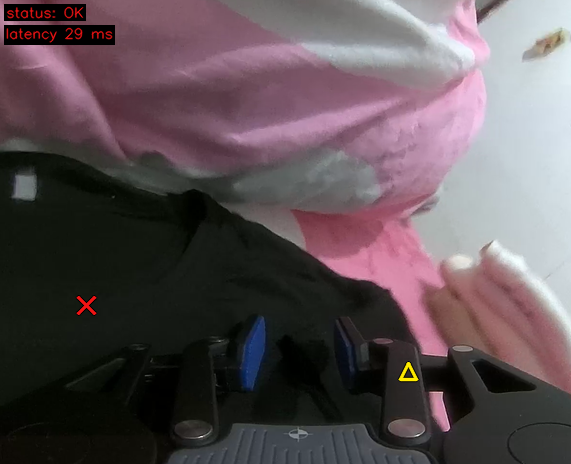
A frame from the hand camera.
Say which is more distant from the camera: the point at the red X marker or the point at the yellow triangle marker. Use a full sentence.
Ranking the point at the red X marker and the point at the yellow triangle marker by depth, the farther comes out as the point at the red X marker.
